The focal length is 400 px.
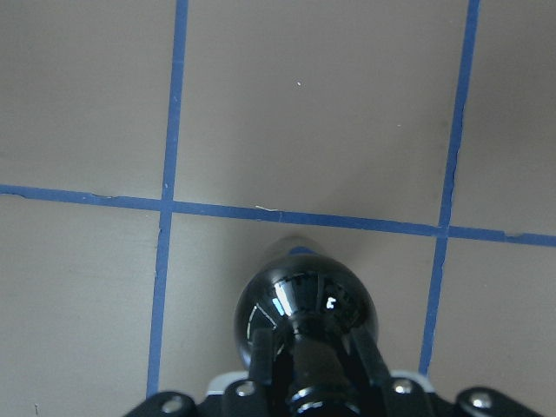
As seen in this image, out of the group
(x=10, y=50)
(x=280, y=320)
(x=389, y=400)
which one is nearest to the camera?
(x=389, y=400)

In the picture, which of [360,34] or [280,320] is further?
[360,34]

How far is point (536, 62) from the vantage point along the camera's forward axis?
0.34 m

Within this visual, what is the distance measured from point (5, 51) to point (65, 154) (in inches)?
3.85

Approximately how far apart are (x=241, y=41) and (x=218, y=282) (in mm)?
207

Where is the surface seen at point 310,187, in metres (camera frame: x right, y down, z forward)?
(0.025, -0.018, 0.348)

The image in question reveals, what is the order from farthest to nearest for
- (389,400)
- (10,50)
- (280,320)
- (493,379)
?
(493,379) > (10,50) > (280,320) > (389,400)

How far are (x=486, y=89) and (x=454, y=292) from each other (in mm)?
178

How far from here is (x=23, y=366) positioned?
0.36m

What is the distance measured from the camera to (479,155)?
34.7cm

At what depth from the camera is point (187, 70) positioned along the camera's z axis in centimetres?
33.8

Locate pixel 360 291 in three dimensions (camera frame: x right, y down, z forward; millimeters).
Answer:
(41, 43, 207)

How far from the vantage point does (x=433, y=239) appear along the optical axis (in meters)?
0.35

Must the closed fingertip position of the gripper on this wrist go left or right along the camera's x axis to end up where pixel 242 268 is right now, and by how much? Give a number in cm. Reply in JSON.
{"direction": "left", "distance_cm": 4.6}

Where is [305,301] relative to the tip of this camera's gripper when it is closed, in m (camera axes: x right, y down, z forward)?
(-0.001, -0.013, 0.032)

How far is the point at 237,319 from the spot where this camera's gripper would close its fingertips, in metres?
0.06

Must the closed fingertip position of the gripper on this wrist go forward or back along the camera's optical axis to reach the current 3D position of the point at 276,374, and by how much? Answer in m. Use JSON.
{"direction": "back", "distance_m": 0.024}

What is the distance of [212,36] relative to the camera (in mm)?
336

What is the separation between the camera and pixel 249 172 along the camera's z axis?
346 millimetres

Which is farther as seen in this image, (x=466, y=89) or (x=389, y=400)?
(x=466, y=89)

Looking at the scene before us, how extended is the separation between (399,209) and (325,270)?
0.17 metres

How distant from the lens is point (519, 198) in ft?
1.15

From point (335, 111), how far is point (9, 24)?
0.28 metres

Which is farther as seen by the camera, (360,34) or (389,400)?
(360,34)

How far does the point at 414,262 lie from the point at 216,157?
196 mm

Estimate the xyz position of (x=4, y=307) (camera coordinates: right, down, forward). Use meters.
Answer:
(-0.245, 0.088, 0.353)

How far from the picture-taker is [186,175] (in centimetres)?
34.5
